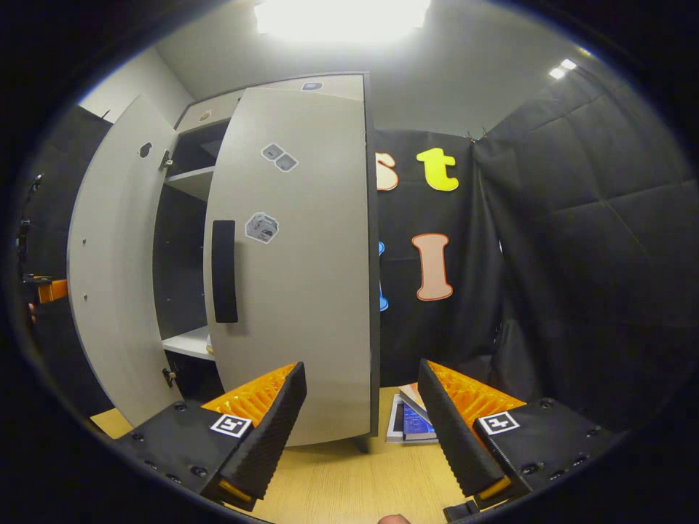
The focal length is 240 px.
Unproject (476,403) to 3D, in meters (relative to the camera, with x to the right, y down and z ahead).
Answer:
(0.059, 0.076, 0.078)

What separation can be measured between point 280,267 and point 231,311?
0.339ft

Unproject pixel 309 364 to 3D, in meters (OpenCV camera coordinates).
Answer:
(-0.067, 0.185, 0.337)

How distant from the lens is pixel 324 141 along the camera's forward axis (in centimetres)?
35.9

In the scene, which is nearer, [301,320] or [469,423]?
[469,423]

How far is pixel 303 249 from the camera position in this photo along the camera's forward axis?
345 mm

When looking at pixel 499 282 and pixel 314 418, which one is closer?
pixel 314 418

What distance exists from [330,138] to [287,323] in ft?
1.179

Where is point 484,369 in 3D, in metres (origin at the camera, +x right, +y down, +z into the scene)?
(0.599, 0.545, 0.812)

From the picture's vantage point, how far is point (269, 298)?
0.325m

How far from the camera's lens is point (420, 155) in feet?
3.151

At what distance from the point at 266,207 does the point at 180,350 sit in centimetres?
39.3

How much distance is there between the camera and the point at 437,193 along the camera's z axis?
36.18 inches

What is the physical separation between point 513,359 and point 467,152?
1140mm

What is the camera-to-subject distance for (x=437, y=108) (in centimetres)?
97.6

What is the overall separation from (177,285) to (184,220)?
19.8cm

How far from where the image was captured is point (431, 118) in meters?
0.992

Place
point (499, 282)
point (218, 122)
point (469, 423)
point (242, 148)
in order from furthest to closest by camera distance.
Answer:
point (499, 282) → point (218, 122) → point (242, 148) → point (469, 423)

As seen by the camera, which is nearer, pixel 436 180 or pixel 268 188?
pixel 268 188

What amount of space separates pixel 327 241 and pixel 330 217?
0.043 metres

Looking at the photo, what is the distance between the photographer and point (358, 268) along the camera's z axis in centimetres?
37.0

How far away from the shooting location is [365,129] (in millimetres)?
387

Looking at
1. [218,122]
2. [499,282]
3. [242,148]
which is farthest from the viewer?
[499,282]
